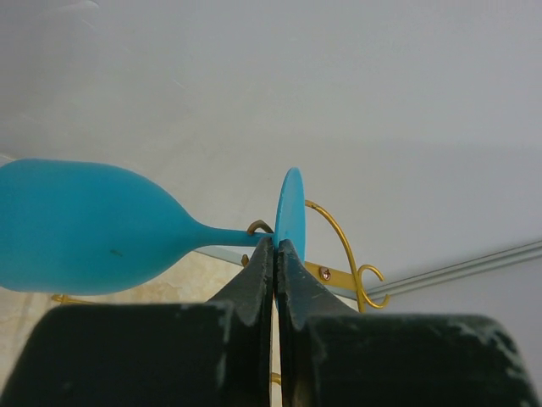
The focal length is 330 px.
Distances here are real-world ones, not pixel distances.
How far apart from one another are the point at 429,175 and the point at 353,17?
304 millimetres

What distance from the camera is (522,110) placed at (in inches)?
15.96

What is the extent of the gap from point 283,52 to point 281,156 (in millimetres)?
153

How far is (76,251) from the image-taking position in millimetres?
155

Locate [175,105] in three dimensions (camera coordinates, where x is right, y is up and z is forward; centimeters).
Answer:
(-10.7, 10.6, 35.5)

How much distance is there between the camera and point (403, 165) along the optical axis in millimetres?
481

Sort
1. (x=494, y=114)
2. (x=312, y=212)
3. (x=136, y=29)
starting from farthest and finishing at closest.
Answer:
(x=312, y=212) > (x=494, y=114) > (x=136, y=29)

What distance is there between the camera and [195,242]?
17.3cm

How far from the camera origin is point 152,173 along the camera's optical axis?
1.477 ft

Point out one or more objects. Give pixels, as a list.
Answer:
- small rack hook (258, 226)

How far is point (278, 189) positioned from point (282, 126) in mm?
131

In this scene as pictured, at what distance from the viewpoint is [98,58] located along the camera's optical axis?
30.1cm

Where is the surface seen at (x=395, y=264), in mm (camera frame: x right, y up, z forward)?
(303, -154, 833)

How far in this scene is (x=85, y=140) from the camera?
38.8cm

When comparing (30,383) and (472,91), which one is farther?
(472,91)

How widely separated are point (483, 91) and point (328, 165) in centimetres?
20.2

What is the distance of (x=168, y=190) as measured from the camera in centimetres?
48.4

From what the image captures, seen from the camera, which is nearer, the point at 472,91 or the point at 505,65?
the point at 505,65
